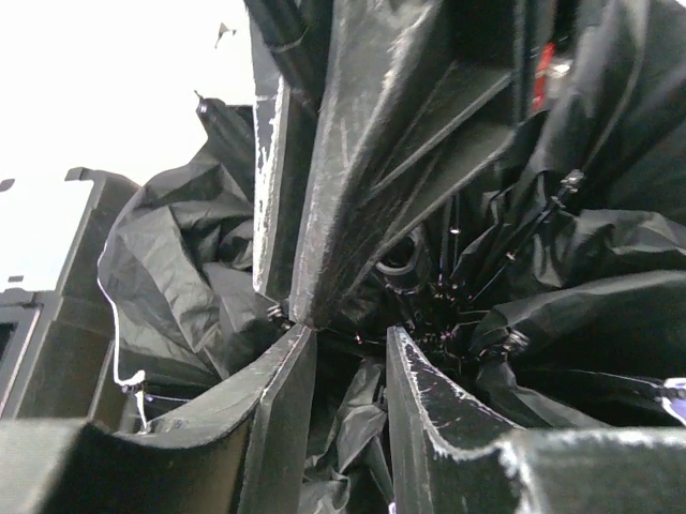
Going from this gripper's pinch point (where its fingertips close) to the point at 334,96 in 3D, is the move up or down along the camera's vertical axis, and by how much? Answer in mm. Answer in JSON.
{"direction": "up", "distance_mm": 55}

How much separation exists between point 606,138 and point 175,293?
0.795 ft

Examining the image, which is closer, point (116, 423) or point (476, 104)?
point (476, 104)

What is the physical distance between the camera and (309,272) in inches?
4.27

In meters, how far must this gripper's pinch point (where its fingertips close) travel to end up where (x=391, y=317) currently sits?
0.055

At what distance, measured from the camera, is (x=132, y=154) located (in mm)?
686

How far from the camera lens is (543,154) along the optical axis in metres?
0.222

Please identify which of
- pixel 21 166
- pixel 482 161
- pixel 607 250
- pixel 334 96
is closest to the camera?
pixel 334 96

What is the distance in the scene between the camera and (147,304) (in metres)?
0.282

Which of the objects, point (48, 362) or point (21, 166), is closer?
point (48, 362)

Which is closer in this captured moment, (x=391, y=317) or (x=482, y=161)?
(x=482, y=161)

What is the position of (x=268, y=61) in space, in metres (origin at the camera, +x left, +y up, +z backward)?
(0.015, 0.040, -0.095)

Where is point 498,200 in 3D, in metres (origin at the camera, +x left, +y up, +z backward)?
(-0.079, 0.028, -0.228)

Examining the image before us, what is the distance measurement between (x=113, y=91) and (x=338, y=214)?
26.67 inches

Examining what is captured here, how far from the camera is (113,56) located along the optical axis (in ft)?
2.149

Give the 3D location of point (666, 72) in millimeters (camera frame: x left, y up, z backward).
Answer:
(-146, 83, -197)

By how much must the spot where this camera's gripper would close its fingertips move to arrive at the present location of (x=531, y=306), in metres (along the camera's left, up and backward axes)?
(-0.079, 0.004, -0.046)

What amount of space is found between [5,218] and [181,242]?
282mm

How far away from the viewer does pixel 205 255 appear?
0.953 ft

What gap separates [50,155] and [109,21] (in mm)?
212

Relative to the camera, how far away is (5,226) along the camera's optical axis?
0.448 meters

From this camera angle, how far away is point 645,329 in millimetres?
197

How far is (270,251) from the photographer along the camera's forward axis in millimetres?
115

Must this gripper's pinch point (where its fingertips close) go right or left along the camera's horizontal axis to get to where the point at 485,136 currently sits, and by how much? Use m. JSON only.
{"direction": "right", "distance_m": 0.036}

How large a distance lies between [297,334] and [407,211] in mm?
46

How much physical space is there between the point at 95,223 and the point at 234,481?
407mm

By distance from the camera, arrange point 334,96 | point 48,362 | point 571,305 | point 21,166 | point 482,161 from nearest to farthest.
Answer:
1. point 334,96
2. point 482,161
3. point 571,305
4. point 48,362
5. point 21,166
